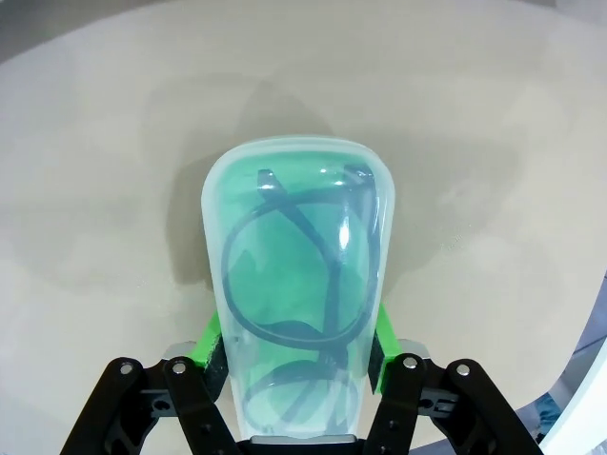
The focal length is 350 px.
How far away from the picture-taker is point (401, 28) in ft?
0.367

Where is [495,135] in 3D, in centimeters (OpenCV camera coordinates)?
(8.6, -4.2, 13.4)

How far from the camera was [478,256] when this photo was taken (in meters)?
0.160

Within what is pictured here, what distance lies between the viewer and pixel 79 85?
104mm

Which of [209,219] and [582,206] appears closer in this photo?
[209,219]

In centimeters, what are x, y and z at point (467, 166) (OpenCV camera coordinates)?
(7.2, -2.7, 13.9)

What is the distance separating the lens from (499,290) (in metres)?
0.172

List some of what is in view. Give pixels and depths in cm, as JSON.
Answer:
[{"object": "teal case", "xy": [294, 257], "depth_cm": 10.7}]

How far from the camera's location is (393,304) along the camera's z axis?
0.539 feet

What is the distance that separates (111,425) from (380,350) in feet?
0.289

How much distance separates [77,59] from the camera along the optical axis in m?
0.100

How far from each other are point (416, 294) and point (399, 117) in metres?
0.087

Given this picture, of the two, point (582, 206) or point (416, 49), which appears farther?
point (582, 206)

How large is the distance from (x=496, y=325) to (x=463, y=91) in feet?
0.466

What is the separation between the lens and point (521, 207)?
0.497 ft

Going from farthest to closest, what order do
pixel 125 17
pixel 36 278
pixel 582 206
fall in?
pixel 582 206
pixel 36 278
pixel 125 17

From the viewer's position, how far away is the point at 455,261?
0.521 ft

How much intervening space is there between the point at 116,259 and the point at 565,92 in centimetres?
23.0
